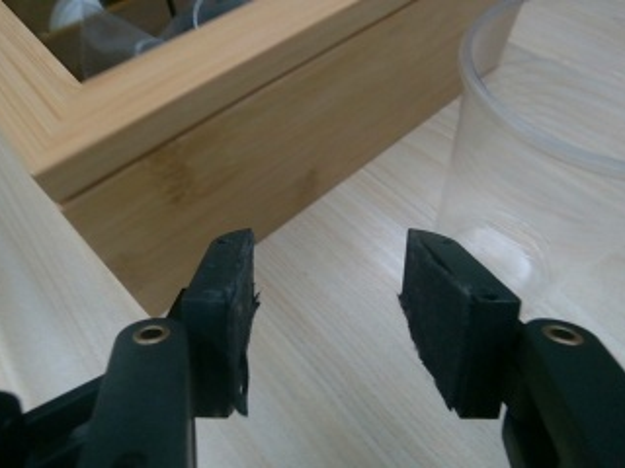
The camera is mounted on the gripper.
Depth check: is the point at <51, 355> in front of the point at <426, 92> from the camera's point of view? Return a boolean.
True
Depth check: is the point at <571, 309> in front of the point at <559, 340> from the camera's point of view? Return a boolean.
False
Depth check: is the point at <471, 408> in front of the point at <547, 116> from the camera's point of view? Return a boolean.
True
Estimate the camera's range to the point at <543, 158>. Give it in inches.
3.9 inches.
